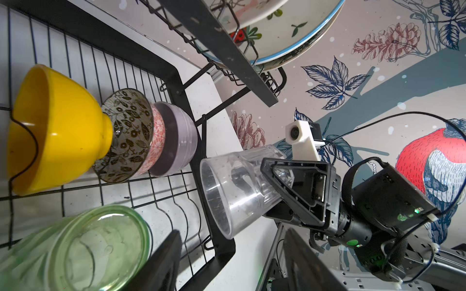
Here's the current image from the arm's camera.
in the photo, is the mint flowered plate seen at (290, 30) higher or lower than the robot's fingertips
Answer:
higher
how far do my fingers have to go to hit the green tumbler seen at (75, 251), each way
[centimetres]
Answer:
10.2cm to the left, then 2.1cm down, then 0.6cm forward
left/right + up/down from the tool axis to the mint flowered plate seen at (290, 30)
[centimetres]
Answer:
6.8cm to the right, then 11.0cm up
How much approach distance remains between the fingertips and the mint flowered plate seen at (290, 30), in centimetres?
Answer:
15.2cm
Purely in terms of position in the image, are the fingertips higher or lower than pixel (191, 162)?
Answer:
lower
